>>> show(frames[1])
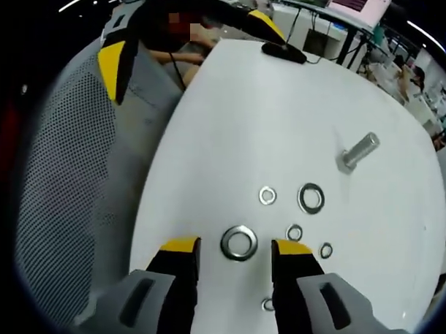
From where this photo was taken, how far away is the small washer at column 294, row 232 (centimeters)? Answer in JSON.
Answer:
{"value_cm": 13.5}
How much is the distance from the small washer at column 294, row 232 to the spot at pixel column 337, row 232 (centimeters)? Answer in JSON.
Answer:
{"value_cm": 5.9}
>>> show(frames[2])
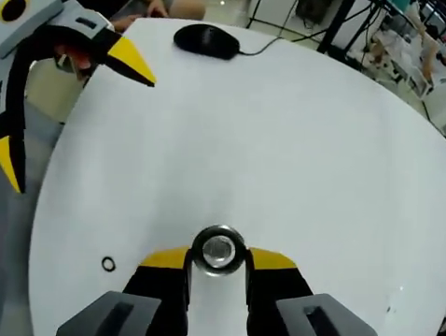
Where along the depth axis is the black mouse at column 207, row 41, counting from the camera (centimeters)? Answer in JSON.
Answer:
{"value_cm": 26.3}
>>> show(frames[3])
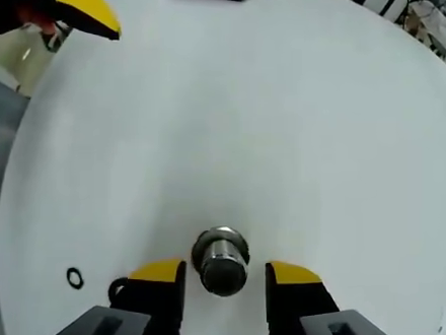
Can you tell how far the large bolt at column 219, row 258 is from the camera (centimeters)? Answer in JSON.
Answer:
{"value_cm": 7.6}
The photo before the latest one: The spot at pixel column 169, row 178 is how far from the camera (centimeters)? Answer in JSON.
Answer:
{"value_cm": 21.7}
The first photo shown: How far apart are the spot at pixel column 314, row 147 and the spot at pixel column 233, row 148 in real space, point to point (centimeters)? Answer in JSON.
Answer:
{"value_cm": 10.6}
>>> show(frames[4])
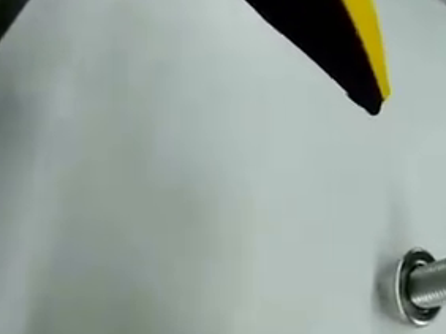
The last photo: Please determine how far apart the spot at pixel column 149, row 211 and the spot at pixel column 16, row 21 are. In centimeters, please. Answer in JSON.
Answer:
{"value_cm": 16.4}
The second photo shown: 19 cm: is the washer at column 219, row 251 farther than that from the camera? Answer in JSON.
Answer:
{"value": false}
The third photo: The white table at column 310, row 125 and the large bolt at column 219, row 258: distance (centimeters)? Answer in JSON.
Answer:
{"value_cm": 13.2}
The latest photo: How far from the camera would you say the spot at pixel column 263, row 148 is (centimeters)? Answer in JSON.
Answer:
{"value_cm": 16.2}
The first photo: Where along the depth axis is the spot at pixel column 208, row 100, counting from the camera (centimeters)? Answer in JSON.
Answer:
{"value_cm": 21.5}
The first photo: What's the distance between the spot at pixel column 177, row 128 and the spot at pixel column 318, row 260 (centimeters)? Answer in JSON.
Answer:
{"value_cm": 23.3}
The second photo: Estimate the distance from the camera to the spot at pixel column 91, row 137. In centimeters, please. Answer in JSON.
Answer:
{"value_cm": 21.9}
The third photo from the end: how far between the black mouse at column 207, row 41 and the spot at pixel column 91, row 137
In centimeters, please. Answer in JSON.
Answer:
{"value_cm": 22.3}
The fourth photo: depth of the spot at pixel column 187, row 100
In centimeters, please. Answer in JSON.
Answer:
{"value_cm": 16.7}
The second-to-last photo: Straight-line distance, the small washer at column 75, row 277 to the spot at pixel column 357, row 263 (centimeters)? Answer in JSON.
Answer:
{"value_cm": 22.9}
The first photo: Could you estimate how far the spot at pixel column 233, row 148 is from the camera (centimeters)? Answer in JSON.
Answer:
{"value_cm": 17.8}
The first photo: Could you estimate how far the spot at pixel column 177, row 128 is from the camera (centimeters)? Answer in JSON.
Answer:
{"value_cm": 19.5}
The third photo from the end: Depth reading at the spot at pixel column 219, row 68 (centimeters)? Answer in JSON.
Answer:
{"value_cm": 27.5}
